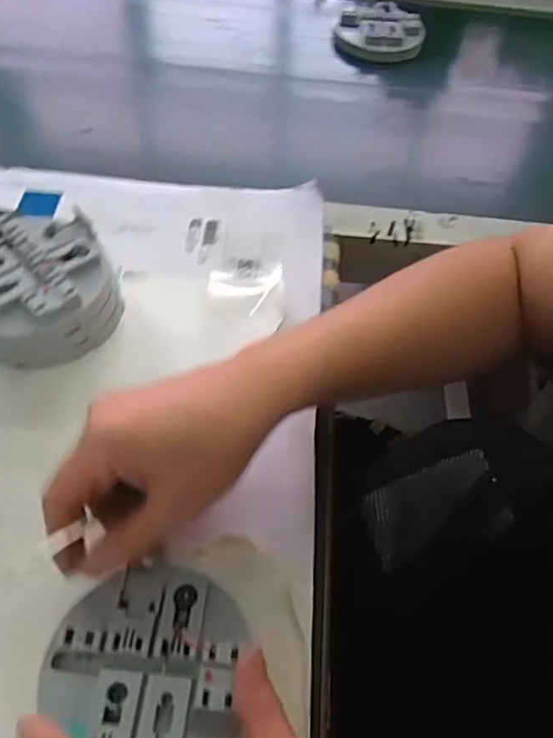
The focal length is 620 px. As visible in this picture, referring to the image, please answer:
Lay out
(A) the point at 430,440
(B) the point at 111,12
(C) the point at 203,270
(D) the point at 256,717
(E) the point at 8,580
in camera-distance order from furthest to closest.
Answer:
(B) the point at 111,12, (A) the point at 430,440, (C) the point at 203,270, (E) the point at 8,580, (D) the point at 256,717

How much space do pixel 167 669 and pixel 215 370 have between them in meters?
0.15

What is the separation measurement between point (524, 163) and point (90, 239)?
3.010 feet

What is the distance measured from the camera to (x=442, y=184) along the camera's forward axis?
3.745 feet

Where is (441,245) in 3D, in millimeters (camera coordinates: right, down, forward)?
(140, -106, 512)

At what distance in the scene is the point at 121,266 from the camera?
18.73 inches

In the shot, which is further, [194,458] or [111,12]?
[111,12]

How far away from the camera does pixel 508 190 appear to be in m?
1.14

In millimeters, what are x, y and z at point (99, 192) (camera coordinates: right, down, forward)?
(-148, -151, 518)

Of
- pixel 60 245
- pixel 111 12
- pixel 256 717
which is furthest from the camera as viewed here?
pixel 111 12

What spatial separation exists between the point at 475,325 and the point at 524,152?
32.50 inches

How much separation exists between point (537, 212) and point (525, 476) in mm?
852

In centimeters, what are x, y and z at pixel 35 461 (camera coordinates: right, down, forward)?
(-14.8, 5.5, 38.9)

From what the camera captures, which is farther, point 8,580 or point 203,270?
point 203,270

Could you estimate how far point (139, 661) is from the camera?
31.5 cm

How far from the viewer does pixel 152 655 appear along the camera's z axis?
12.47 inches

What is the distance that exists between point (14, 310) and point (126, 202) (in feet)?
0.55

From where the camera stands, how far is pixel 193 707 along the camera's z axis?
12.02 inches

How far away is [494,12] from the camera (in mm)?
776

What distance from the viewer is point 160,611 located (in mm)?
331

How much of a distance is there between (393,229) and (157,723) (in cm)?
39.0

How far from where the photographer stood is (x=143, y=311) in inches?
17.81

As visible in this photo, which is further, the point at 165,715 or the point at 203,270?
the point at 203,270
